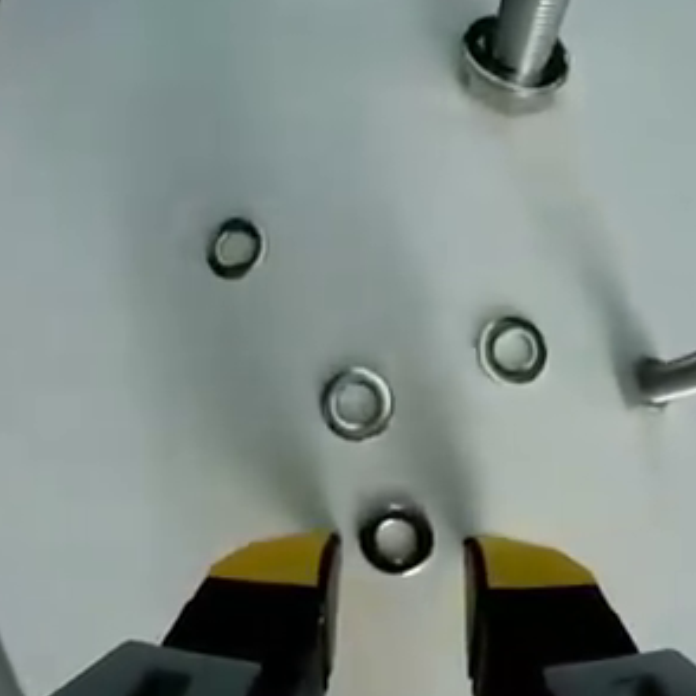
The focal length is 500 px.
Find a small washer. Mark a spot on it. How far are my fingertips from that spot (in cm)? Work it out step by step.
Where the fingertips would meet: at (394, 552), depth ≈ 12.5 cm
Small washer: at (358, 398), depth ≈ 13.0 cm
Ahead = object depth - fingertip depth = 13.0 - 12.5 = 0.5 cm
Right of the fingertips ≈ -0.9 cm
Down from the fingertips ≈ -4.2 cm
Straight-line distance = sqrt(ahead^2 + right^2 + down^2) = sqrt(0.5^2 + (-0.9)^2 + (-4.2)^2) = 4.3 cm
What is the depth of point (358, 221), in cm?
14.3
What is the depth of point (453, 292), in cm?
13.7
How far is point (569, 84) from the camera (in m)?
0.15
